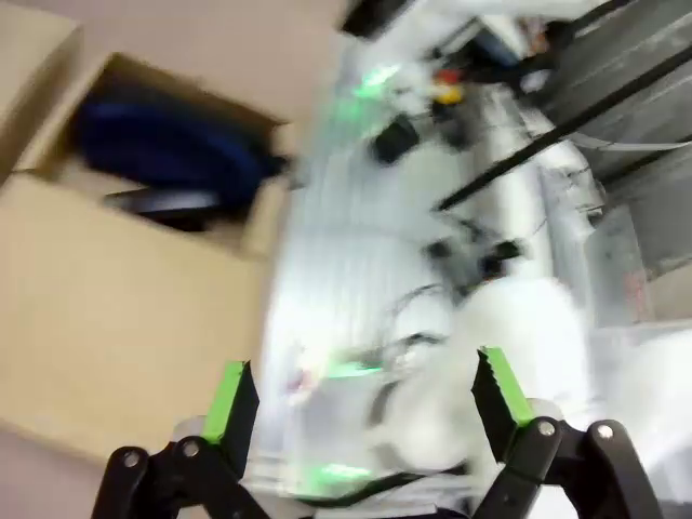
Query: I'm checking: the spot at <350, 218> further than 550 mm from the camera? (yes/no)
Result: Yes
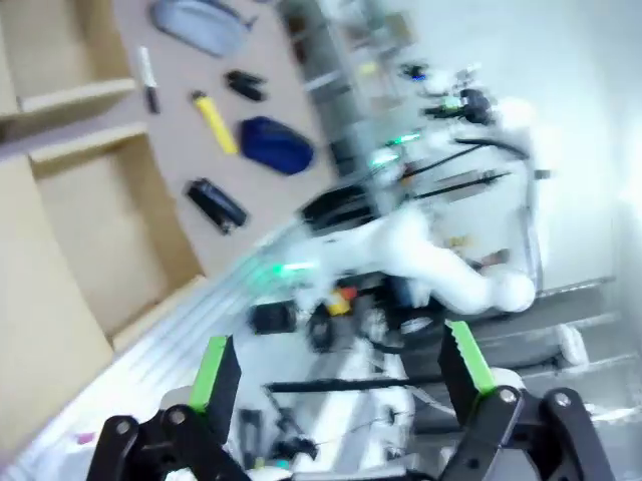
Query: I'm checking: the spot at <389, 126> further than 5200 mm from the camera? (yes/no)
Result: No
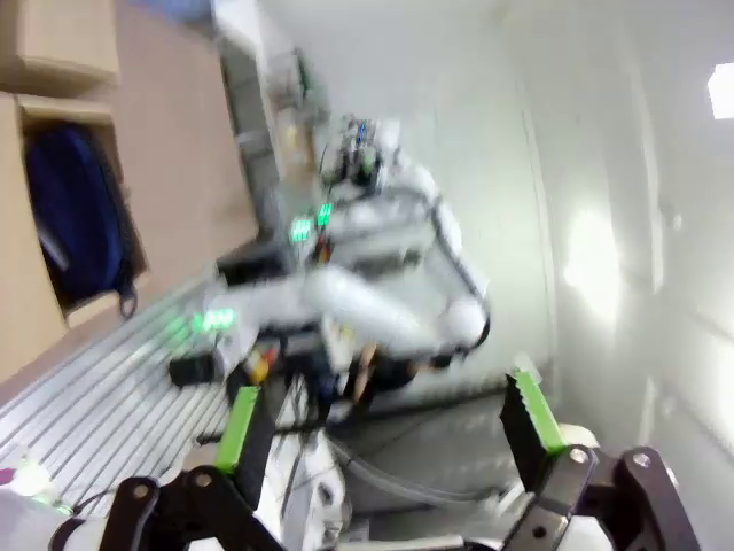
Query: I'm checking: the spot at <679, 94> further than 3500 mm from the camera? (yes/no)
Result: No
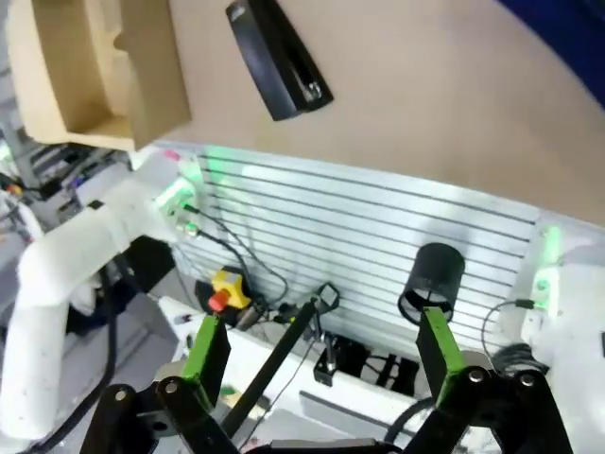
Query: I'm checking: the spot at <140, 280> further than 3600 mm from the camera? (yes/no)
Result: No
